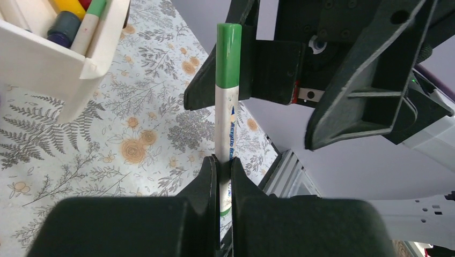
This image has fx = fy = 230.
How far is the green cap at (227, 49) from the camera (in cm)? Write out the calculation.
Physical span ≈ 3.1 cm
Edges: (226, 88), (229, 23)
Span in pixels = √((229 - 226)² + (88 - 23)²) = 65 px
Distance = focal length × physical span / span in pixels = 230 × 3.1 / 65 = 11.0 cm
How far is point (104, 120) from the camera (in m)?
0.389
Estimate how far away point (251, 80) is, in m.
0.204
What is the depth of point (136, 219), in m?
0.032
